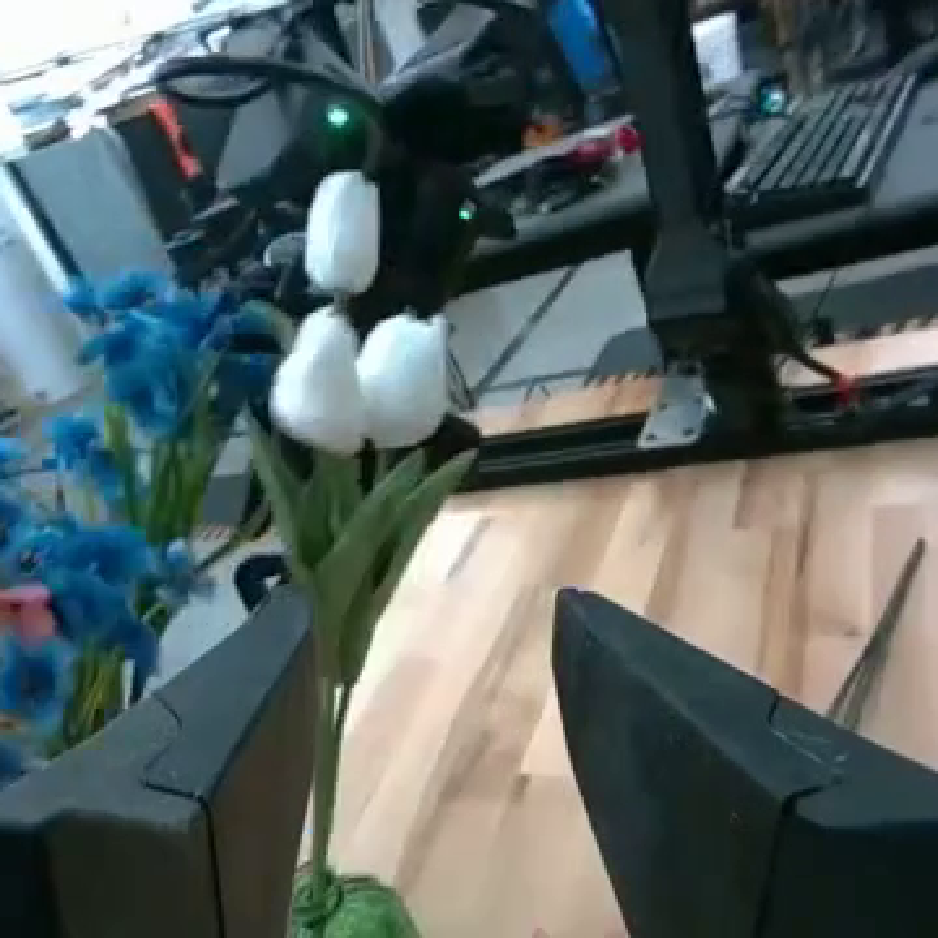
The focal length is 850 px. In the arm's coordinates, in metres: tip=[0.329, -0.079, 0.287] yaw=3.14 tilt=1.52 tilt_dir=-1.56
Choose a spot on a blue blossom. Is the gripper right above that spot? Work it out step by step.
Blue blossom: pixel (32, 681)
Where the gripper would land: below the image
Error right in the image ≈ -0.131 m
Error up in the image ≈ 0.110 m
Image right, in the arm's axes = (cos(yaw), sin(yaw)) = (cos(3.14), sin(3.14)) = (-1.000, 0.002)
Image up, in the arm's axes = (-sin(yaw), cos(yaw)) = (-0.002, -1.000)
Move = error right × image right + error up × image up = -0.131 × (-1.000, 0.002) + 0.110 × (-0.002, -1.000) = (0.131, -0.110) m
Target = tip + move = (0.329, -0.079) + (0.131, -0.110) = (0.460, -0.189) m
Distance to move = √(0.131² + (-0.110)²) = 0.171 m
Lined up (within 0.02 m)? 0.171 ≥ 0.02, so no
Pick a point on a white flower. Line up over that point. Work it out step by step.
White flower: pixel (402, 355)
Where the gripper would land: below the image
Error right in the image ≈ -0.002 m
Error up in the image ≈ 0.199 m
Image right, in the arm's axes = (cos(yaw), sin(yaw)) = (cos(3.14), sin(3.14)) = (-1.000, 0.002)
Image up, in the arm's axes = (-sin(yaw), cos(yaw)) = (-0.002, -1.000)
Move = error right × image right + error up × image up = -0.002 × (-1.000, 0.002) + 0.199 × (-0.002, -1.000) = (0.002, -0.199) m
Target = tip + move = (0.329, -0.079) + (0.002, -0.199) = (0.331, -0.278) m
Distance to move = √(0.002² + (-0.199)²) = 0.199 m
Lined up already (within 0.02 m)? 0.199 ≥ 0.02, so no
